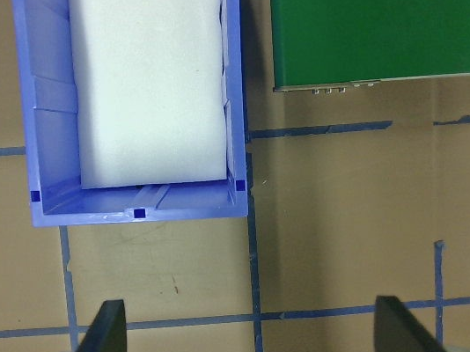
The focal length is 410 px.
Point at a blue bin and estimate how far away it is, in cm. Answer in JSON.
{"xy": [61, 202], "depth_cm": 42.0}
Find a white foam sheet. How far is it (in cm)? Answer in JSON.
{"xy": [147, 47], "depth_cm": 47.0}
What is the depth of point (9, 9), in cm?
50.0
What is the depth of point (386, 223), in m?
0.53
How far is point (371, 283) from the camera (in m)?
0.53
